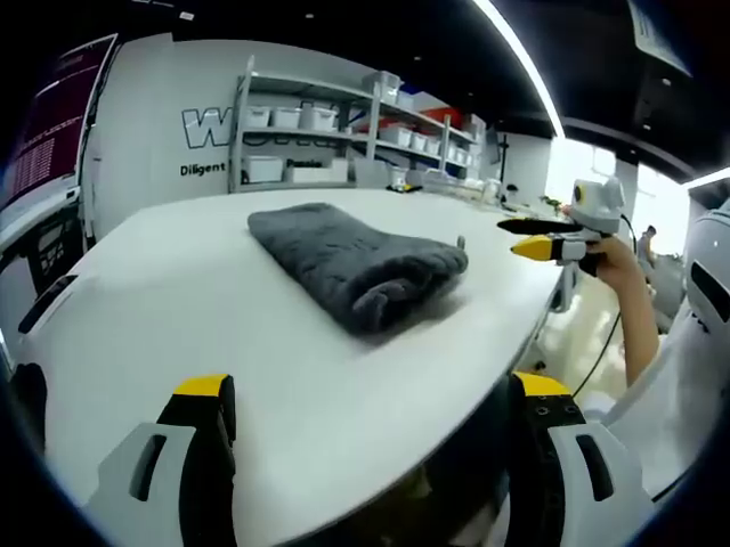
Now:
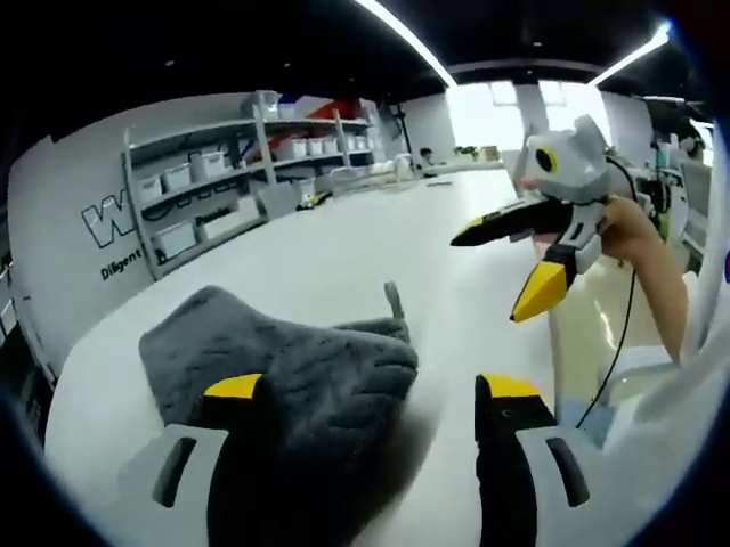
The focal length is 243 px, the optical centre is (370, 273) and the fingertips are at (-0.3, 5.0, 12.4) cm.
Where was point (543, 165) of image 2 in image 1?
[576, 197]
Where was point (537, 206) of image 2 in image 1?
[564, 224]
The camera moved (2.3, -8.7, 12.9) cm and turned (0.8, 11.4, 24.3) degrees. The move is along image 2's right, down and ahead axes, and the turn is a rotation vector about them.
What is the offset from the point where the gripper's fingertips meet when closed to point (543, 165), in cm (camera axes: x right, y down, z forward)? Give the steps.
Match in image 1: (576, 197)
Lens distortion: too large to triangulate
Depth by eye ≈ 16.1 cm
Right of the camera ≈ 15.6 cm
Down from the camera ≈ -9.7 cm
Offset = (right, down, depth) − fingertips = (15.6, -9.7, 16.1) − (-0.3, 5.0, 12.4) = (15.9, -14.7, 3.7) cm
Between the fingers? no
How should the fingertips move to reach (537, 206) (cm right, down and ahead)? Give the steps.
Match in image 1: (564, 224)
Lens distortion: too large to triangulate
Depth by eye ≈ 19.9 cm
Right of the camera ≈ 17.2 cm
Down from the camera ≈ -6.9 cm
Offset = (right, down, depth) − fingertips = (17.2, -6.9, 19.9) − (-0.3, 5.0, 12.4) = (17.5, -11.9, 7.5) cm
Between the fingers? no
